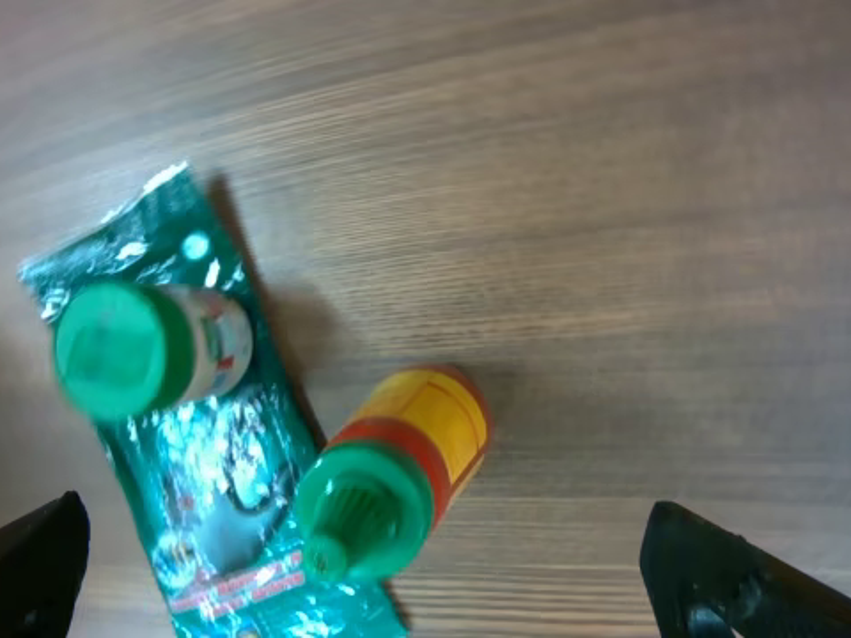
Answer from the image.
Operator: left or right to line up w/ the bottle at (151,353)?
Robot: left
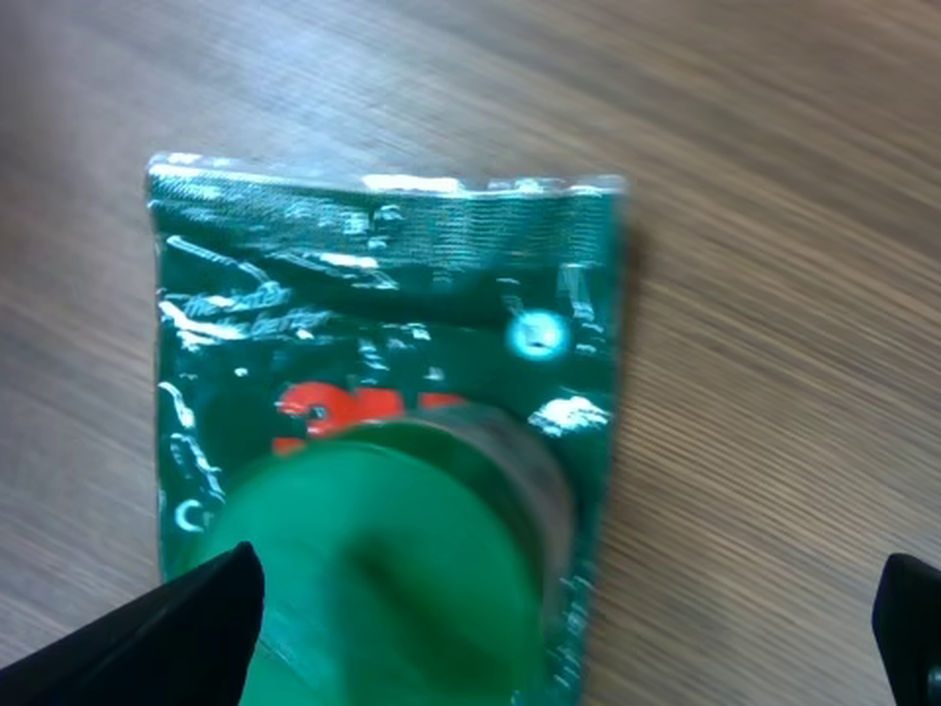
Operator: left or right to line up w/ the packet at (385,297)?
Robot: left
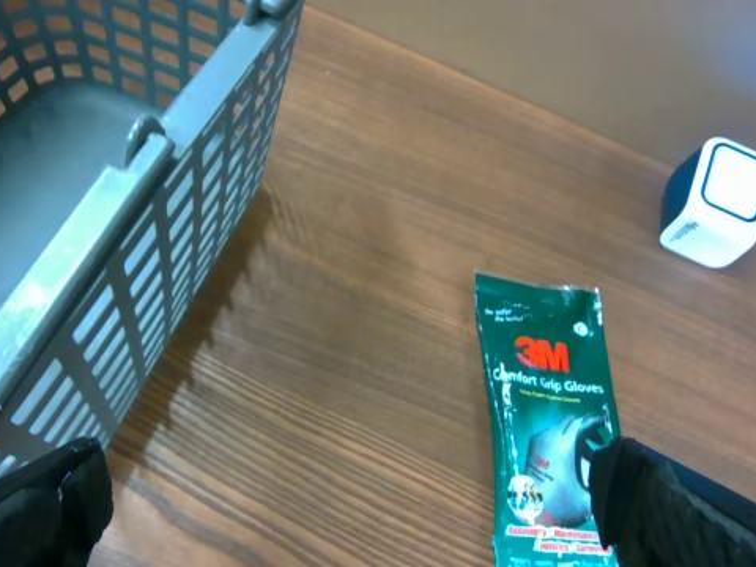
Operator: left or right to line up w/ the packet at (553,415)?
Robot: right
